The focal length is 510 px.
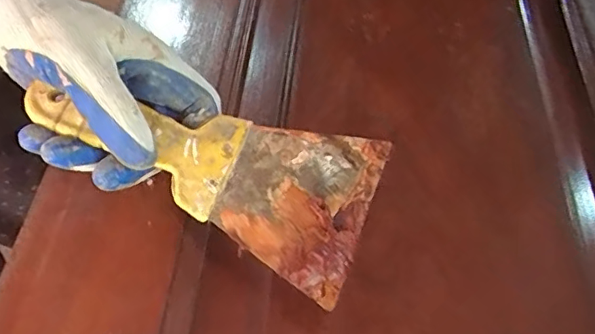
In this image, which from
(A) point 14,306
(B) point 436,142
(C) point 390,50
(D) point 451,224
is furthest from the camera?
(C) point 390,50

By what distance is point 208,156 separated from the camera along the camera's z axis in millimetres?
286

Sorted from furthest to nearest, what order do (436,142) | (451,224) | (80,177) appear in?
1. (436,142)
2. (451,224)
3. (80,177)

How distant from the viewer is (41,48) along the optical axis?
0.855 ft

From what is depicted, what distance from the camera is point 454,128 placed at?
38.1 cm

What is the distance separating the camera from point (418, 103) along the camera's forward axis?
1.278 feet

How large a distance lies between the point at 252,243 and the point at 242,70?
163 millimetres

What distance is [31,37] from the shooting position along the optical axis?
10.36 inches

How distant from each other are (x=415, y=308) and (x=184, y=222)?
143 millimetres

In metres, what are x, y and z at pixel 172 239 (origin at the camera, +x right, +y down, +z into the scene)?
(-0.072, 0.041, 0.293)

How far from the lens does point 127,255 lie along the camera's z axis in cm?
28.5

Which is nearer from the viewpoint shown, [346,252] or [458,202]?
[346,252]

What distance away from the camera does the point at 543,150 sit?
0.38 m

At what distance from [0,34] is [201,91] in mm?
110

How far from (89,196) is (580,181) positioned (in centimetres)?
32.2

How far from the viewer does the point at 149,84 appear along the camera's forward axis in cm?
28.9

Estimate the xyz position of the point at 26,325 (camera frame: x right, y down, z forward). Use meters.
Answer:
(-0.136, 0.079, 0.257)

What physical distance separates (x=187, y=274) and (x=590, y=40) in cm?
39.9

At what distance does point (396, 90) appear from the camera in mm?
393

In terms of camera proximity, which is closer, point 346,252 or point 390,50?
point 346,252

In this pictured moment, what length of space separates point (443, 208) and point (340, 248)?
10.5 cm

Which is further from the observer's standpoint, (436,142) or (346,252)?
(436,142)

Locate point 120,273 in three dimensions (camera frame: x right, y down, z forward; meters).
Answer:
(-0.097, 0.058, 0.280)
